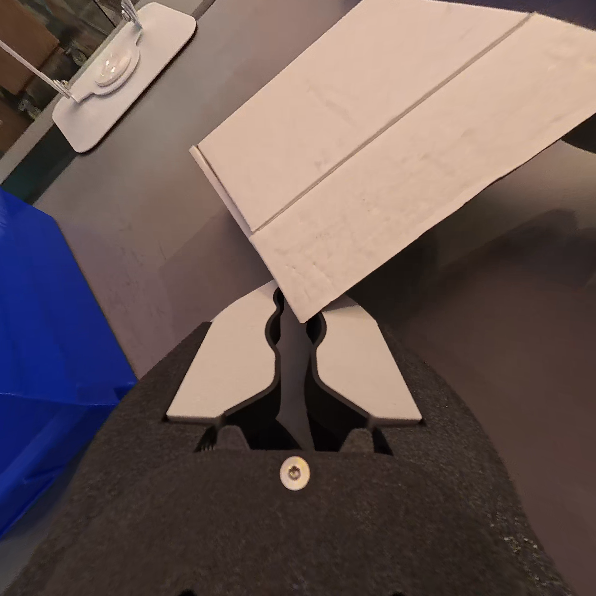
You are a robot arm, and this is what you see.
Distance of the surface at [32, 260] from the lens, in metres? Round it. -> 0.21 metres
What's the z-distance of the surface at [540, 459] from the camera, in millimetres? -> 116 millimetres
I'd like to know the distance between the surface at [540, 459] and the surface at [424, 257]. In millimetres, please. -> 114 millimetres
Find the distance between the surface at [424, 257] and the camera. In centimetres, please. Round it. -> 16 centimetres
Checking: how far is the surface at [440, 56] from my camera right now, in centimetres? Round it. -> 11 centimetres
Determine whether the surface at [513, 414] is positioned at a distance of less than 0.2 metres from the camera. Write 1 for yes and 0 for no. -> 1
